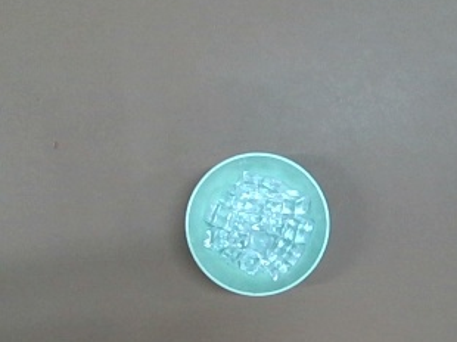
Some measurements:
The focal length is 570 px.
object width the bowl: 13.5 centimeters.
